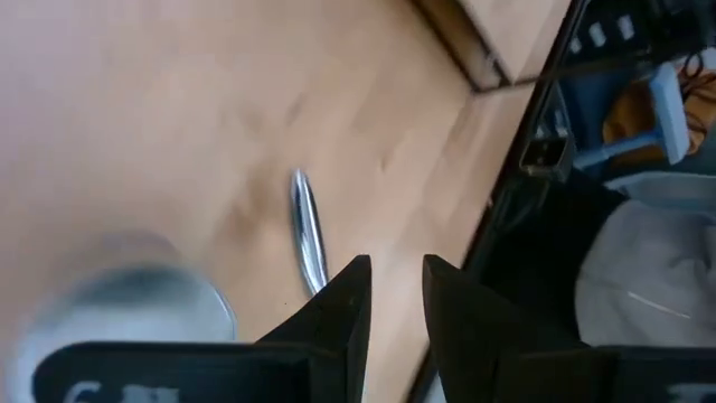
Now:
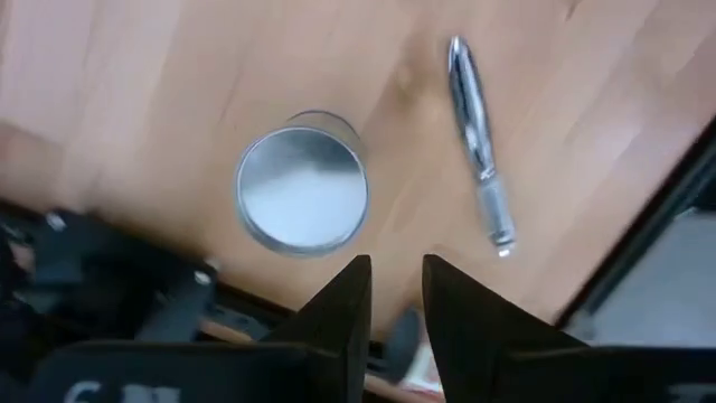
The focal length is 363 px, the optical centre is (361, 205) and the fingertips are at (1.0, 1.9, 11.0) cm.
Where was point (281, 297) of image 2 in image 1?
out of view
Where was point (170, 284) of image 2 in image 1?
out of view
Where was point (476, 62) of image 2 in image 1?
[313, 196]
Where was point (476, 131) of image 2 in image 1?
[313, 260]
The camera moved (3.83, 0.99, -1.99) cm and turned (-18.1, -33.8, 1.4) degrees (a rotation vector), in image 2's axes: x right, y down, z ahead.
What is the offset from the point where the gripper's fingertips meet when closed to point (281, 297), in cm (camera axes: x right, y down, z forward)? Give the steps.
Match in image 1: out of view, so can't triangulate
Estimated depth ≈ 30.7 cm
Right of the camera = (x - centre x) * depth / focal length = (281 - 361) * 30.7 / 363 = -6.8 cm
Down from the camera = (y - centre y) * depth / focal length = (297 - 205) * 30.7 / 363 = 7.8 cm
Offset = (right, down, depth) - fingertips = (-6.8, 7.8, 30.7) - (1.0, 1.9, 11.0) = (-7.8, 5.9, 19.7) cm
Is that point where the fingertips would close? no
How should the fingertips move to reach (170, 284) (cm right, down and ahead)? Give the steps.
Match in image 1: out of view, so can't triangulate
Estimated depth ≈ 27.3 cm
Right of the camera ≈ -14.5 cm
Down from the camera ≈ 6.1 cm
Offset = (right, down, depth) - fingertips = (-14.5, 6.1, 27.3) - (1.0, 1.9, 11.0) = (-15.5, 4.2, 16.3) cm
Is that point where the fingertips would close? no
